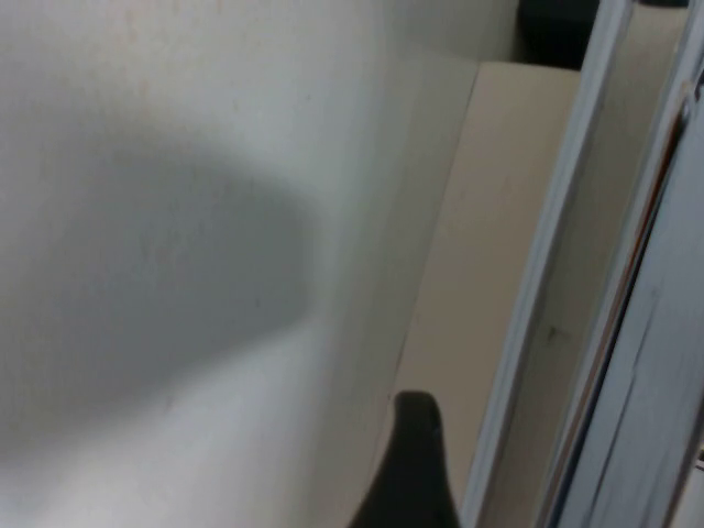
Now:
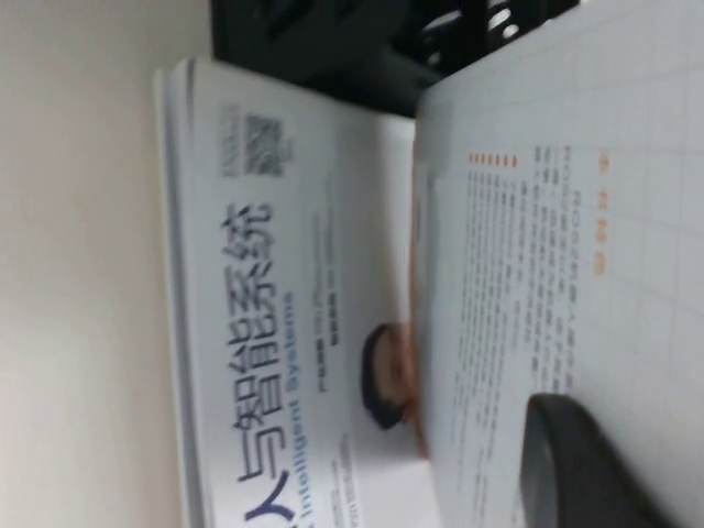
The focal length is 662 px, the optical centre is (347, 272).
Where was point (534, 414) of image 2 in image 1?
on the gripper
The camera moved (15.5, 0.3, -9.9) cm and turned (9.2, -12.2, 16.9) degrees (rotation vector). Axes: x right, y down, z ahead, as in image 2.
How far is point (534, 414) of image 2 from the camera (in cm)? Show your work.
In image 1: it moves with the camera, so can't triangulate
Depth ~ 10.6 cm
